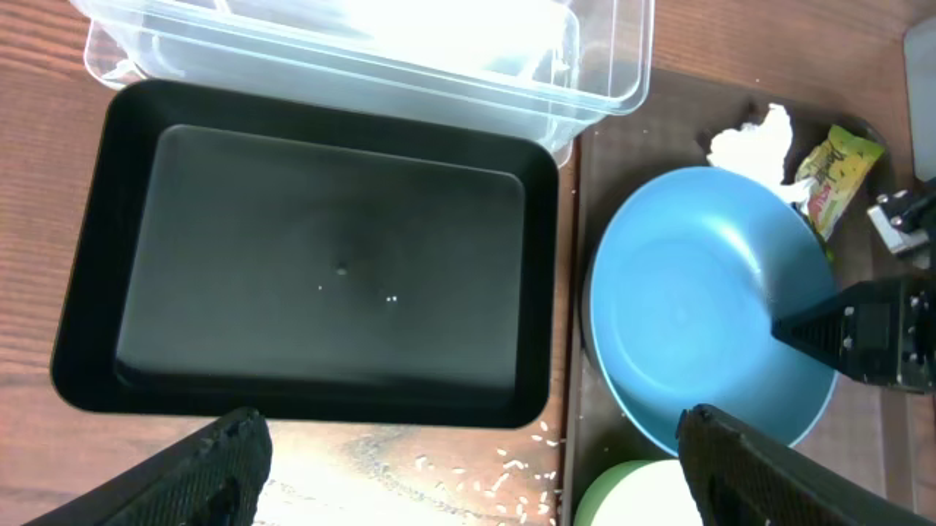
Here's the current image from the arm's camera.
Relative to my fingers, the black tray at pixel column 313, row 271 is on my left.
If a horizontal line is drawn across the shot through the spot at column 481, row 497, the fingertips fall above it.
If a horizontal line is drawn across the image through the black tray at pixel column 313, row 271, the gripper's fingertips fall below it.
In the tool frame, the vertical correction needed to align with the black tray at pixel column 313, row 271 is 0.068 meters down.
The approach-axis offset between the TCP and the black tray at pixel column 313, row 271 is 0.204 meters.
